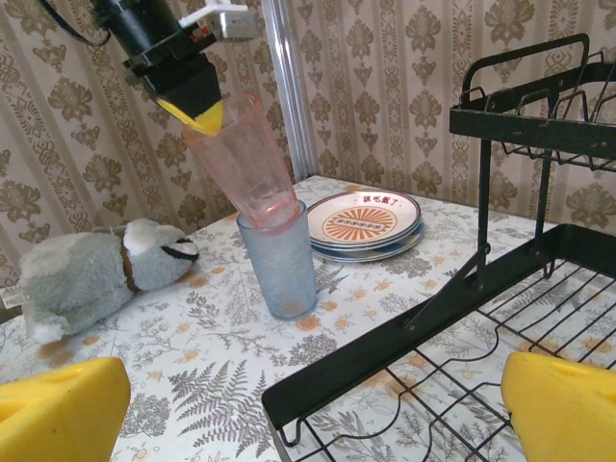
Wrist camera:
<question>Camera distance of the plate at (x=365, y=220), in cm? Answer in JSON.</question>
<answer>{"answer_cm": 63.7}</answer>
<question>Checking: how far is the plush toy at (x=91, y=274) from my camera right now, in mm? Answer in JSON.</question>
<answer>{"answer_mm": 511}</answer>
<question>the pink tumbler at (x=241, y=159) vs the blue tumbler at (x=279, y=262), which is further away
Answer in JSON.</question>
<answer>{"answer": "blue tumbler"}</answer>
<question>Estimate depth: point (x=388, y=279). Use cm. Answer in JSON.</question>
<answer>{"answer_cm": 52.1}</answer>
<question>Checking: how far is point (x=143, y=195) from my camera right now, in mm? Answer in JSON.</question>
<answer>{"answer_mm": 763}</answer>
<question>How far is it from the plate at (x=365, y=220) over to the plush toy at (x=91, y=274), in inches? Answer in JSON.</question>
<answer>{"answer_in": 16.5}</answer>
